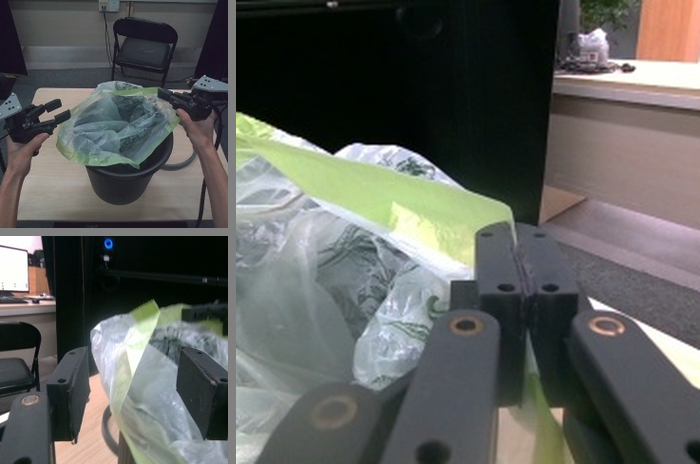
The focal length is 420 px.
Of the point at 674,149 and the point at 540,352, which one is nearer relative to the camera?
the point at 540,352

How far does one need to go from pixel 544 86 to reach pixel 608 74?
0.458 metres

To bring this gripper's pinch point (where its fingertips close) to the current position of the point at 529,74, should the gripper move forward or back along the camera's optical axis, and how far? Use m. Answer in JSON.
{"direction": "forward", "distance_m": 1.313}

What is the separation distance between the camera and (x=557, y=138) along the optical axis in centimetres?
181.8

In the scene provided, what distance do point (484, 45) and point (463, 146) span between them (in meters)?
0.418

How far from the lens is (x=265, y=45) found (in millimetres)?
1200

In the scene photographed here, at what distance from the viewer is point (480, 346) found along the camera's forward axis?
2.58 inches

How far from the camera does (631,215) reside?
2171 millimetres

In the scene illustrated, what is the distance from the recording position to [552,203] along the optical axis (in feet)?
7.106

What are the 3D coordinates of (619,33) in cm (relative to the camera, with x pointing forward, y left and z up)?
(380.6, -139.1, 181.6)

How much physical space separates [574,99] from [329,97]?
0.941 m

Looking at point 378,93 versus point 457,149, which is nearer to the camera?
point 378,93

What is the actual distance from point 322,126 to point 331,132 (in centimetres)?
4.3

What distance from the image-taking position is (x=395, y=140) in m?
1.667

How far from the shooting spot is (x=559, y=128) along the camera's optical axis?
179.2cm

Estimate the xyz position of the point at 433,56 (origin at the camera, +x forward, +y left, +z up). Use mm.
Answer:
(1646, 132, 688)

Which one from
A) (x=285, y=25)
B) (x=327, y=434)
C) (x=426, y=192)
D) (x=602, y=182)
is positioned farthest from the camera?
(x=602, y=182)

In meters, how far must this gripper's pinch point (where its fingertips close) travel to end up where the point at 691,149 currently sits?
1.547

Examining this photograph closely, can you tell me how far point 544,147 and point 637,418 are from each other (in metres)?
1.515

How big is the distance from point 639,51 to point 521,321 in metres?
4.502

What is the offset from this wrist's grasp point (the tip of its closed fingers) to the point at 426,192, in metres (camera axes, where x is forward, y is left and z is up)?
(0.062, 0.027, 0.025)

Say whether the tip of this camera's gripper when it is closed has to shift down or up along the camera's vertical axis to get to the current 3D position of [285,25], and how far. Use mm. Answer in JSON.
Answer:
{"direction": "up", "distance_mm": 610}

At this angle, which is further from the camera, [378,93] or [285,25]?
[378,93]

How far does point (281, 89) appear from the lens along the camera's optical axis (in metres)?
1.279

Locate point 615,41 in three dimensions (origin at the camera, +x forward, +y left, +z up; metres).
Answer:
(3.852, -1.372, 1.765)

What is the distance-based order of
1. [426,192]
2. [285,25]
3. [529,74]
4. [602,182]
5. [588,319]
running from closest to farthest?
[588,319]
[426,192]
[285,25]
[529,74]
[602,182]

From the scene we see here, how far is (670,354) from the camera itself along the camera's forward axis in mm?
476
